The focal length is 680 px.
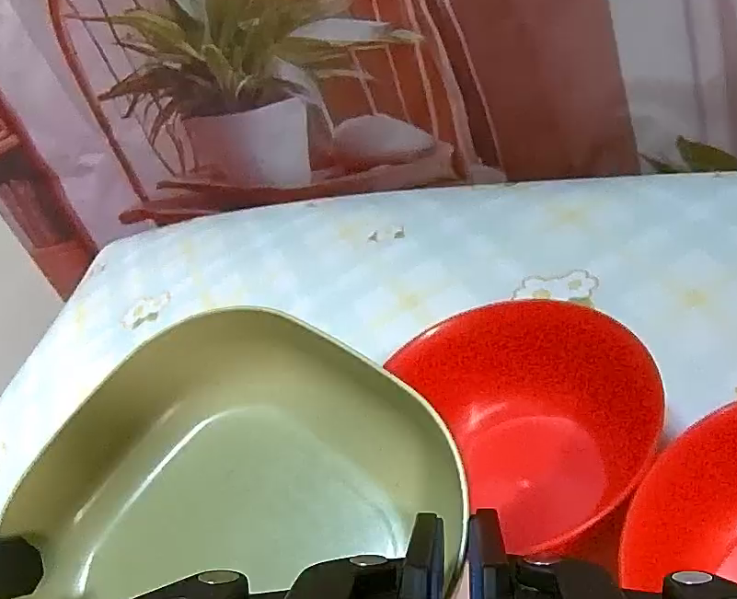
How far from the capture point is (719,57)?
39.8cm

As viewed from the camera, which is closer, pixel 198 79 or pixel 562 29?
pixel 562 29

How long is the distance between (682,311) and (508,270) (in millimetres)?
105

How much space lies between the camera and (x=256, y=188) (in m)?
0.66

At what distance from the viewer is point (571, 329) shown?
26.6 cm

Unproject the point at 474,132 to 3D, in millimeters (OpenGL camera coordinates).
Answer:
(82, 133, -534)

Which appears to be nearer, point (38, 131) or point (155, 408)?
point (155, 408)

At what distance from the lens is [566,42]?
446 millimetres

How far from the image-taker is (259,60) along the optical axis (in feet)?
1.82

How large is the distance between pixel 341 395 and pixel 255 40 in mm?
437

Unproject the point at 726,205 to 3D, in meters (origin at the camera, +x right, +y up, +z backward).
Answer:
(0.205, 0.059, -0.360)

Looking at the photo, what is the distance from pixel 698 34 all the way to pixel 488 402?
296mm

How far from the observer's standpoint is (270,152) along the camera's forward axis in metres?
0.62

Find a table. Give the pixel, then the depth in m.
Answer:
(321, 267), 0.457 m

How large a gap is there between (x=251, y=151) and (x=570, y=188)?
315 mm

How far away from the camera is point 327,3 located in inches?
19.46

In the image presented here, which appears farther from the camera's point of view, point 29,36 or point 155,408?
point 29,36

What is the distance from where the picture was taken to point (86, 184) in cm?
77.1
